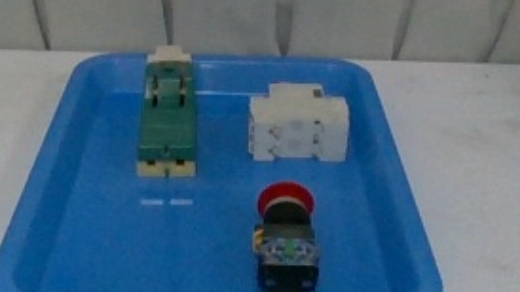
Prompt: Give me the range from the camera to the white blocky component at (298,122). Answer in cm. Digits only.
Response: 58.1

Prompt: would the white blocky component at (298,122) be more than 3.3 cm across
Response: yes

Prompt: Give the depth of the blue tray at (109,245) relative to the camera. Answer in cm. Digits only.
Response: 50.8

